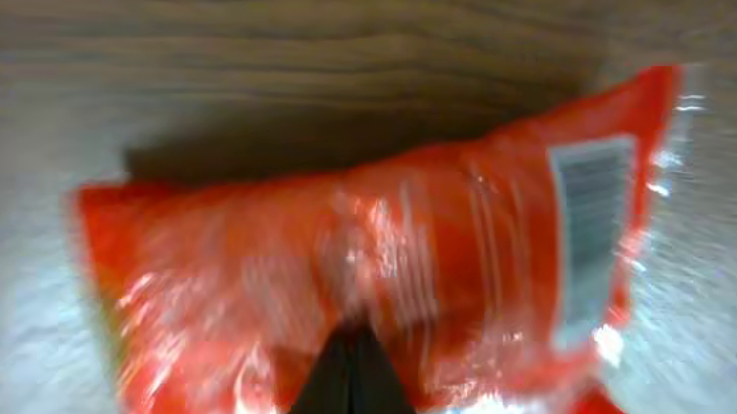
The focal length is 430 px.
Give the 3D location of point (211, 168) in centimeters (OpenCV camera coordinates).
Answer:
(-4.4, -1.1, 11.8)

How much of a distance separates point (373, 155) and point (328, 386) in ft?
0.210

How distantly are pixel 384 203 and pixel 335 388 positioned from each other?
0.141 ft

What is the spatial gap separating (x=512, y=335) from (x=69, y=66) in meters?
0.132

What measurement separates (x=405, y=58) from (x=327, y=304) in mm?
64

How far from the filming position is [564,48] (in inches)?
4.20

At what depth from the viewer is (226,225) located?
10.3cm

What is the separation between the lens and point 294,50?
0.107m

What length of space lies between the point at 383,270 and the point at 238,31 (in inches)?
2.72

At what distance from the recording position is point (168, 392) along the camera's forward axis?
0.110 meters

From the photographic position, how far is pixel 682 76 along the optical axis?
0.357ft

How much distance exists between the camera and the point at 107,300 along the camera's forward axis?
0.357 ft

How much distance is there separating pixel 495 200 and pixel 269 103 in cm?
6.2

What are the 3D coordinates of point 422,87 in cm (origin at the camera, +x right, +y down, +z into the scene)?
(1.4, -3.1, 11.0)

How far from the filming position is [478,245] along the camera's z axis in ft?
0.326

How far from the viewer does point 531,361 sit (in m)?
0.108

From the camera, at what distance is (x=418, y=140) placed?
115 mm

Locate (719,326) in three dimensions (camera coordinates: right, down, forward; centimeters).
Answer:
(10.7, 3.6, 13.4)
